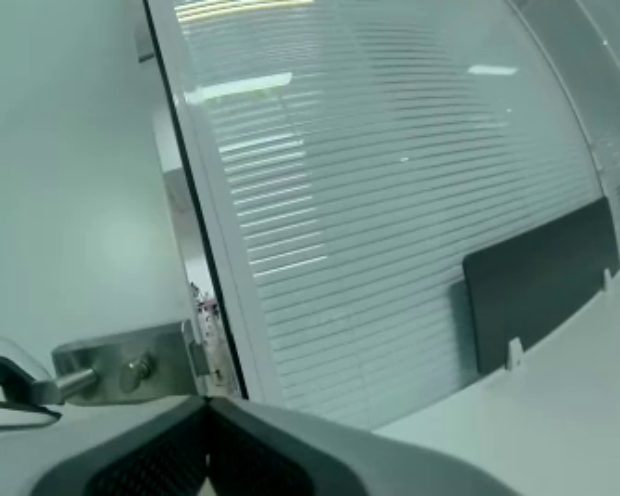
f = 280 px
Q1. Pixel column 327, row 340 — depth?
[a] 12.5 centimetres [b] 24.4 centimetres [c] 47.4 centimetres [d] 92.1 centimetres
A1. c

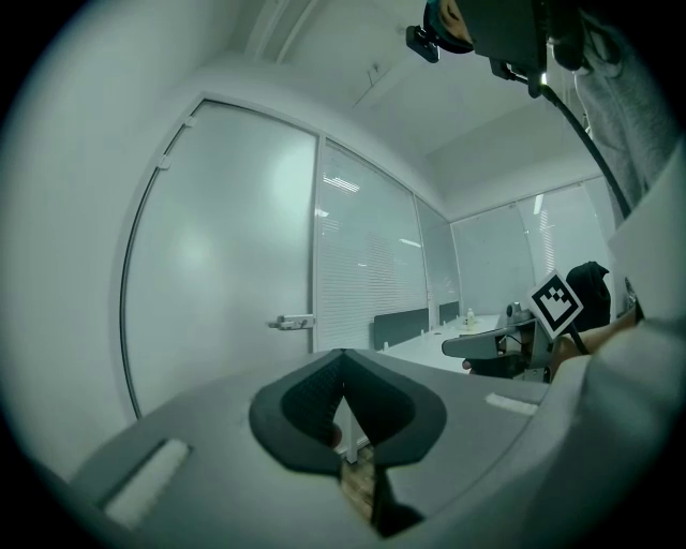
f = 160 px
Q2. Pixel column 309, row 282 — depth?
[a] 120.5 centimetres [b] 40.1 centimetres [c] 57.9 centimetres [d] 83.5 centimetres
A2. d

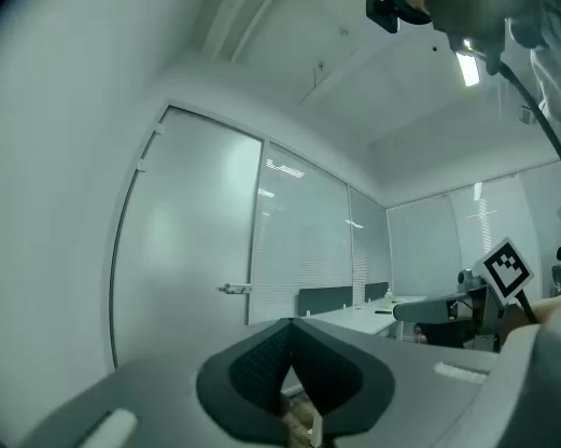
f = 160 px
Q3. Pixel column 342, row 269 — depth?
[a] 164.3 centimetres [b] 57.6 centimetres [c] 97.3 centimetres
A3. a

